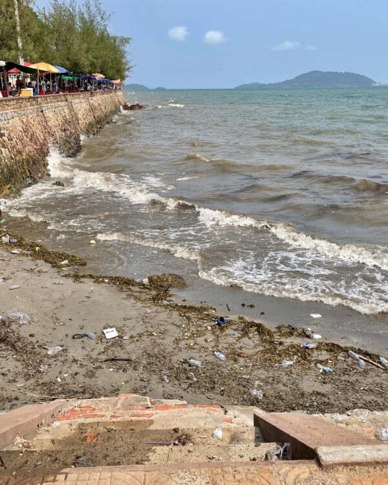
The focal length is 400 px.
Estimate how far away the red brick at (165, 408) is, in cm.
384.8
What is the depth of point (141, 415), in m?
3.564
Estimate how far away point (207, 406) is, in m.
4.010
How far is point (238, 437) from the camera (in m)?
3.160
